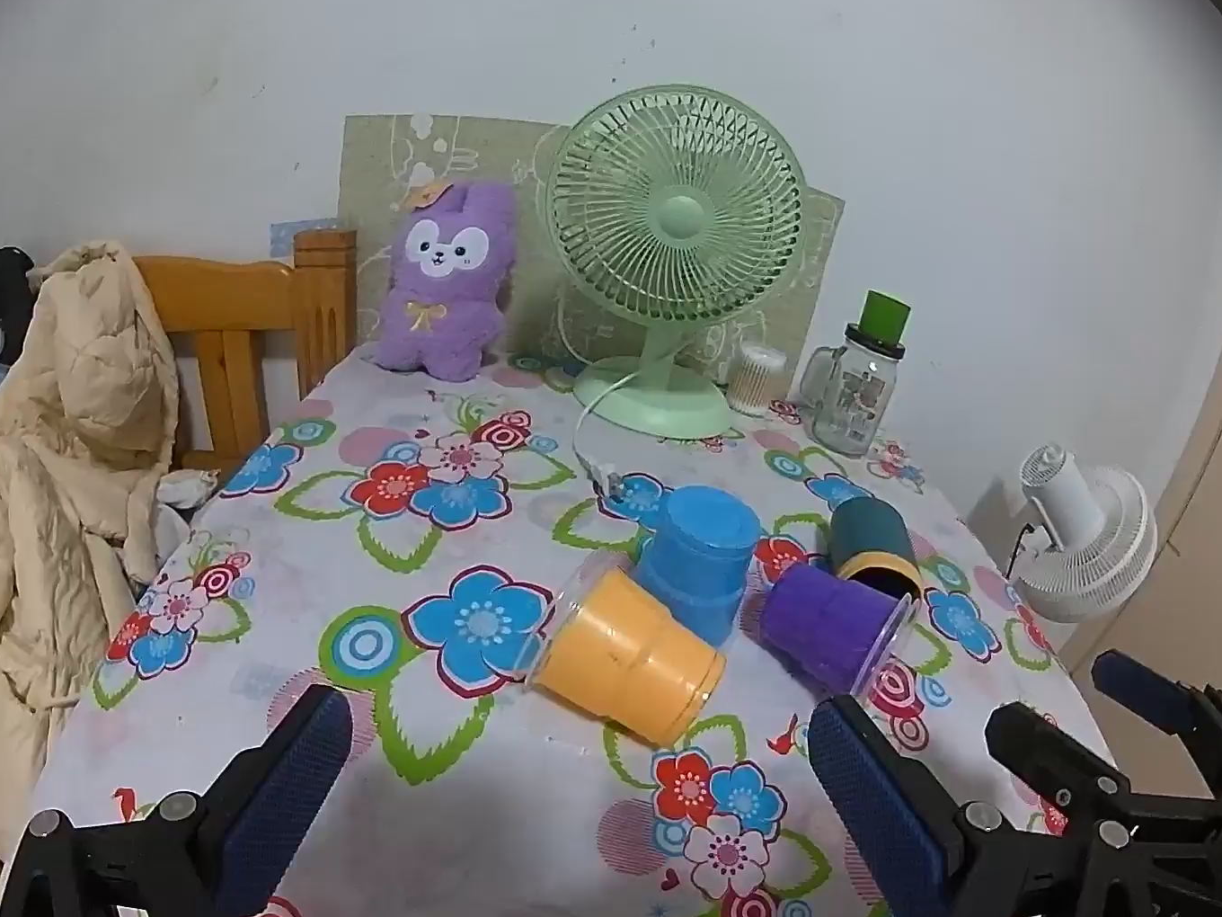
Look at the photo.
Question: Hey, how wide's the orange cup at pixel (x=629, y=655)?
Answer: 7.2 centimeters

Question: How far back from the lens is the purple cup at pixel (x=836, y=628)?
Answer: 27.6 centimeters

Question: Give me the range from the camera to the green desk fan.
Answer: 39.2 centimeters

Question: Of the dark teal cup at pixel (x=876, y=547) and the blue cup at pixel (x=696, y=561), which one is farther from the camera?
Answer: The dark teal cup

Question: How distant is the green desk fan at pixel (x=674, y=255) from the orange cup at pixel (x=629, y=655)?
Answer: 31.8 centimeters

